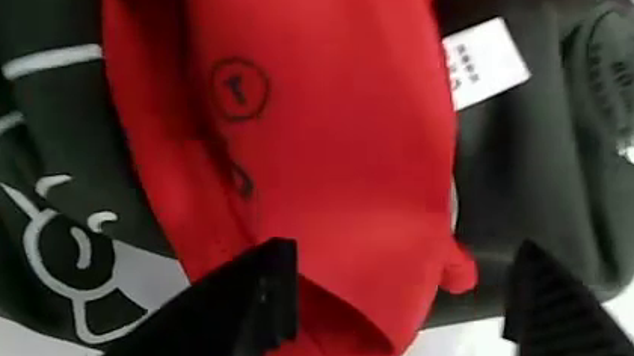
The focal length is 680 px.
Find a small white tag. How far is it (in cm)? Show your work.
Location: (485, 62)
Edges: (467, 28), (494, 96)
Span in pixels = sqrt((494 - 467)^2 + (96 - 28)^2) = 73 px
Physical span ≈ 1.5 cm
Distance from the camera = focal length * physical span / span in pixels = 680 * 1.5 / 73 = 14.0 cm
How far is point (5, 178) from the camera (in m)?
0.185
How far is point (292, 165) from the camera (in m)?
0.141
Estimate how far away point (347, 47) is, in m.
0.135
